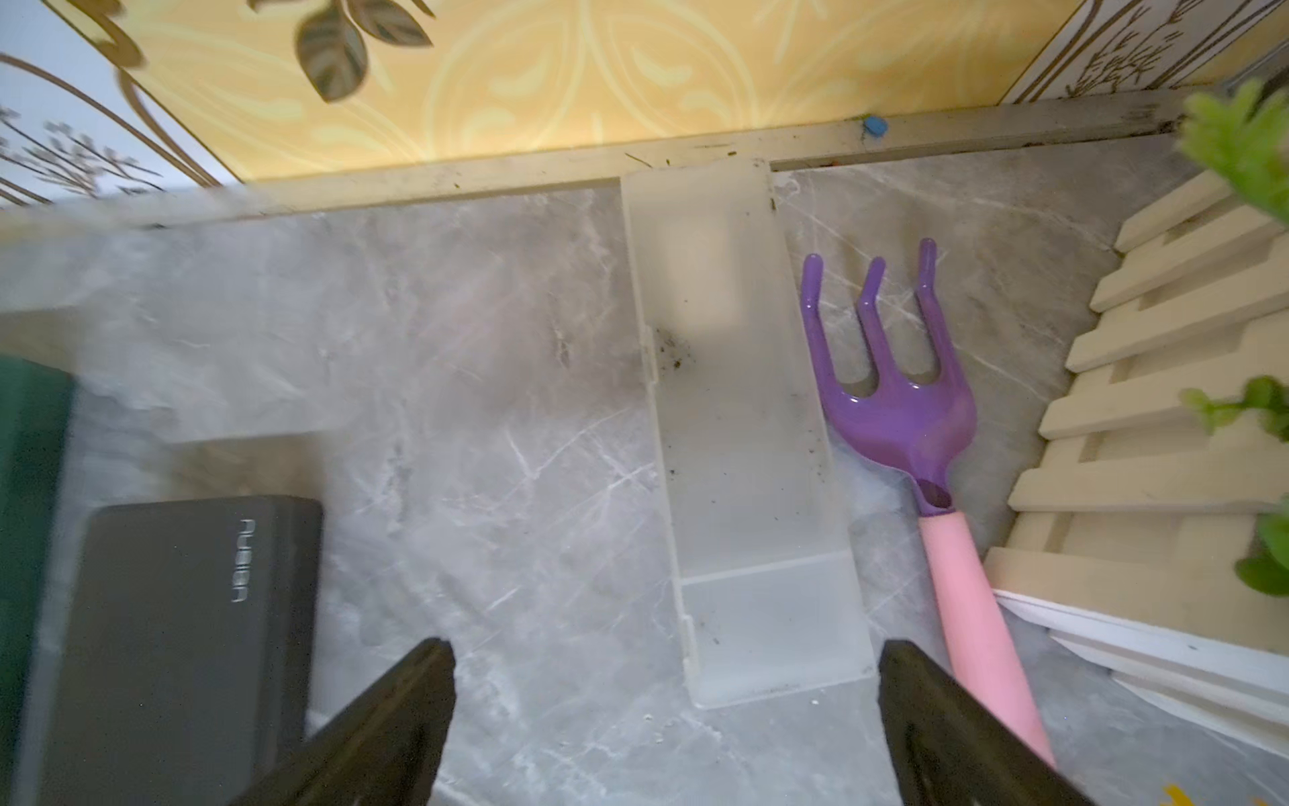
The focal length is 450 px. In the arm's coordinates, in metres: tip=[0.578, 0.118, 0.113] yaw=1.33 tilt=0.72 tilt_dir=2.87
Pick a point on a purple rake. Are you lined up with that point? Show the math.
Purple rake: pixel (899, 418)
Spot straight below the gripper: (644, 596)
Error right in the image ~ 0.115 m
Error up in the image ~ 0.073 m
Image right, in the arm's axes = (cos(yaw), sin(yaw)) = (cos(1.33), sin(1.33)) = (0.238, 0.971)
Image up, in the arm's axes = (-sin(yaw), cos(yaw)) = (-0.971, 0.238)
Move = error right * image right + error up * image up = 0.115 * (0.238, 0.971) + 0.073 * (-0.971, 0.238) = (-0.044, 0.129) m
New position = tip + move = (0.578, 0.118) + (-0.044, 0.129) = (0.534, 0.247) m
Distance to move = sqrt((-0.044)**2 + 0.129**2) = 0.136 m
Lined up (within 0.02 m)? 0.136 >= 0.02, so no
